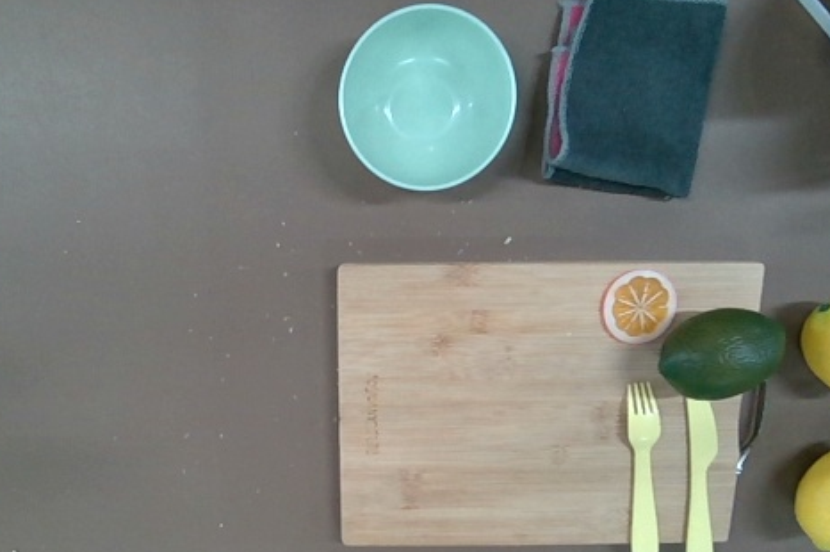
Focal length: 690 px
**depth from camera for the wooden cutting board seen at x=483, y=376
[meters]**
0.550 m.

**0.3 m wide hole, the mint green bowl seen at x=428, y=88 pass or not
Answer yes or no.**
Yes.

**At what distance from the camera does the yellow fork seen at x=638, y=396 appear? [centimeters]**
54.5 cm.

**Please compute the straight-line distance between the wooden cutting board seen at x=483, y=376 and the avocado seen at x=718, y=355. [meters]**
0.168 m.

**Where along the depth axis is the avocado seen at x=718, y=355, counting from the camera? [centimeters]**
48.4 cm.

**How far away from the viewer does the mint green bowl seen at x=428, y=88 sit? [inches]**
19.7 in.

